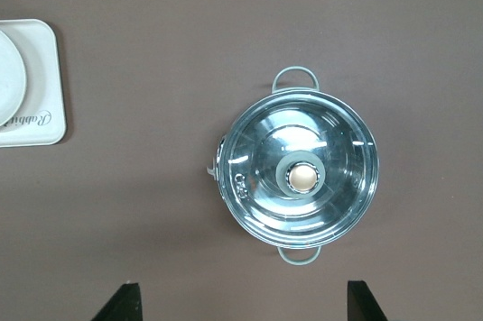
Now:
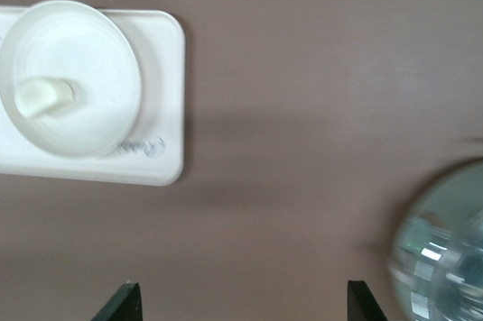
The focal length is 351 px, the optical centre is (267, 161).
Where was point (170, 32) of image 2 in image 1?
[44, 33]
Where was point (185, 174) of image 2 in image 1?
[69, 134]
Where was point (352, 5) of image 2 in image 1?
[168, 6]
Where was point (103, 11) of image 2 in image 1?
out of view
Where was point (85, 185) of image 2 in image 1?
out of view
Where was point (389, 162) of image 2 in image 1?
[210, 108]
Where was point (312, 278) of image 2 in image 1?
[172, 199]
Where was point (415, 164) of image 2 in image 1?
[227, 107]
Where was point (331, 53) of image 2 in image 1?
[160, 39]
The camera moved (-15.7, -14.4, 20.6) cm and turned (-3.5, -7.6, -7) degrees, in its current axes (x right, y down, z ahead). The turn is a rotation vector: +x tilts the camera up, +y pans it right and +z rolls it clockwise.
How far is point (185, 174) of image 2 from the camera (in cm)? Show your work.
Match in image 1: (69, 134)
Lens distortion: small
Without the rotation = (69, 134) rotated by (3.5, 7.6, 7) degrees = (131, 95)
Disparity in y = 95 − 174 = -79 px
Pixels from centre = 95 − 161 = -66 px
Depth = (focal length × move down − pixels from centre × move ahead) ÷ disparity = (351 × (-14.4) − (-66) × 20.6) ÷ (-79) = (-5054.4 − (-1359.6)) ÷ (-79) = -3694.8 ÷ (-79) = 46.8 cm
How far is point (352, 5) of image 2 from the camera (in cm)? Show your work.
Match in image 1: (168, 6)
Lens distortion: small
Without the rotation = (168, 6) rotated by (3.5, 7.6, 7) degrees = (235, -24)
Disparity in x = 235 − 352 = -117 px
Pixels from centre = 235 − 267 = -32 px
Depth = (focal length × move right − pixels from centre × move ahead) ÷ disparity = (351 × (-15.7) − (-32) × 20.6) ÷ (-117) = (-5510.7 − (-659.2)) ÷ (-117) = -4851.5 ÷ (-117) = 41.5 cm
